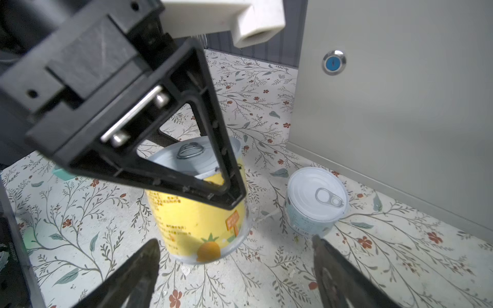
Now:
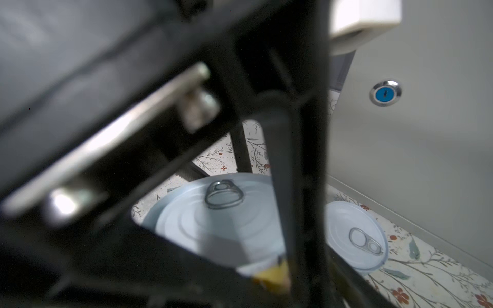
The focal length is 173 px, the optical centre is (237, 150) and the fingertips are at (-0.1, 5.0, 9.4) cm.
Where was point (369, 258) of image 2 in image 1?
[331, 211]
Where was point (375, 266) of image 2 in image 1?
[336, 216]
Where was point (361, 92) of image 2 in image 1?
[314, 64]
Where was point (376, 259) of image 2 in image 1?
[338, 211]
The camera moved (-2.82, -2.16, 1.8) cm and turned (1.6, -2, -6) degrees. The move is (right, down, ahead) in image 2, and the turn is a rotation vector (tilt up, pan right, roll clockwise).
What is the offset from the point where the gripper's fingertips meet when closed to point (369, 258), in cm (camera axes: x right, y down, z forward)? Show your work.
Match in image 1: (331, 211)
Lens distortion: small
Without the rotation = (331, 211) rotated by (-1.6, 2, 6) degrees = (333, 228)
Parallax in x = 333 - 369 = -36 px
Pixels from centre = 333 - 237 = 96 px
Depth = (focal length * move right - pixels from centre * move ahead) / parallax = (173 * (-2.82) - 96 * 1.8) / (-36) = (-487.86 - 172.8) / (-36) = -660.66 / (-36) = 18.4 cm
Right of the camera ~ 14.1 cm
Down from the camera ~ 10.8 cm
Offset = (right, down, depth) - fingertips = (14.1, 10.8, 18.4) - (-0.1, 5.0, 9.4) = (14.2, 5.8, 9.0) cm
If I closed now, would that point be between the fingertips? no
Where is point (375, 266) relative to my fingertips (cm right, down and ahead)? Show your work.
Match in image 1: (336, 216)
Lens distortion: small
Without the rotation = (336, 216) rotated by (-1.6, 2, 6) degrees = (337, 234)
Parallax in x = 337 - 375 = -38 px
Pixels from centre = 337 - 237 = 100 px
Depth = (focal length * move right - pixels from centre * move ahead) / parallax = (173 * (-2.82) - 100 * 1.8) / (-38) = (-487.86 - 180) / (-38) = -667.86 / (-38) = 17.6 cm
Right of the camera ~ 14.1 cm
Down from the camera ~ 11.1 cm
Offset = (right, down, depth) - fingertips = (14.1, 11.1, 17.6) - (-0.1, 5.0, 9.4) = (14.2, 6.1, 8.2) cm
If I closed now, would that point be between the fingertips? no
